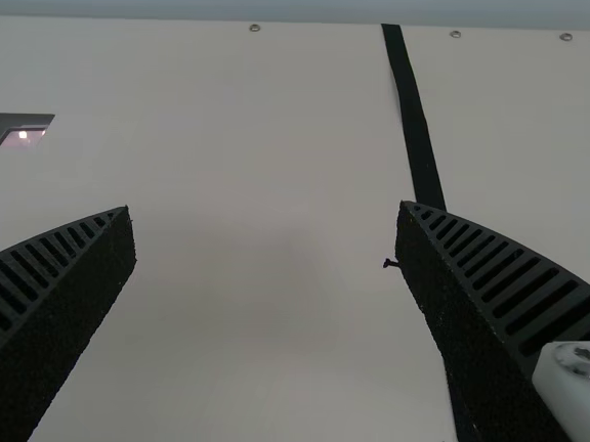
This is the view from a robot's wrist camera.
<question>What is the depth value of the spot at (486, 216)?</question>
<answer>Depth: 13.3 inches.</answer>
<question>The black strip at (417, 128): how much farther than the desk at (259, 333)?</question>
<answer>The gap is 4.9 inches.</answer>
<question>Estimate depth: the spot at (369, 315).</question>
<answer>I'd say 11.2 inches.</answer>
